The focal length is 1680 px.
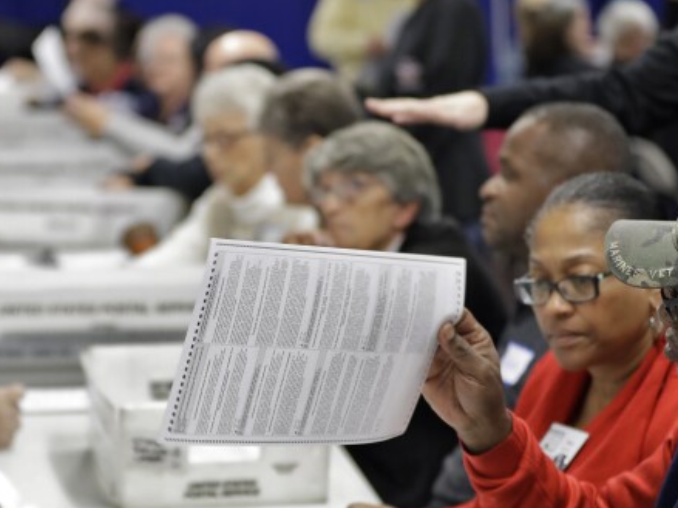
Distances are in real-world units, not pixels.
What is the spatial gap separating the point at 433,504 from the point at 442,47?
9.88ft

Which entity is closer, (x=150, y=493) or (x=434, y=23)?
(x=150, y=493)

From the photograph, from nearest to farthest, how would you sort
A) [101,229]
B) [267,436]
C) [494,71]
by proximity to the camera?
1. [267,436]
2. [101,229]
3. [494,71]

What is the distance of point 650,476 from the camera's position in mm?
2282

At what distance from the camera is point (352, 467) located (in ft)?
10.5

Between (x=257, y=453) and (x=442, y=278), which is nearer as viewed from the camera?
(x=442, y=278)

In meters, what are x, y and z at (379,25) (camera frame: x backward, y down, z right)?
(-9.37, -1.27, 0.22)

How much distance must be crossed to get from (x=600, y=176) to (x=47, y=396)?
156 cm

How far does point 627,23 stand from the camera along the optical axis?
922 centimetres

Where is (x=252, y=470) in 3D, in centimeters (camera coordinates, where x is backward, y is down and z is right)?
(-284, 37, -15)

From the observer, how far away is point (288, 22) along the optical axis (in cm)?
1452

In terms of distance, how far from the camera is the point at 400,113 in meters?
3.49

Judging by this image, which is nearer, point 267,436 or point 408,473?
point 267,436

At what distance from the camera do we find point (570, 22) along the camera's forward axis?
7743 millimetres

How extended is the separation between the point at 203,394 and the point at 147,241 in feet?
12.1

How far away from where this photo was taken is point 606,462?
2.52 metres

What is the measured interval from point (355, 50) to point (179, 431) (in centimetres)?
753

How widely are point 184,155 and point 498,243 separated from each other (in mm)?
3556

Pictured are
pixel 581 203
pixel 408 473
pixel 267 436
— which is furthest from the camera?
pixel 408 473

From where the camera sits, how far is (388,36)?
7.58m

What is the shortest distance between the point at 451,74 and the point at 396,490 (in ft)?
8.90

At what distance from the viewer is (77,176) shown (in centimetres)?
697

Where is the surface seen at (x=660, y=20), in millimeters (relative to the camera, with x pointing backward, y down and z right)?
(-13420, -1838, 2529)
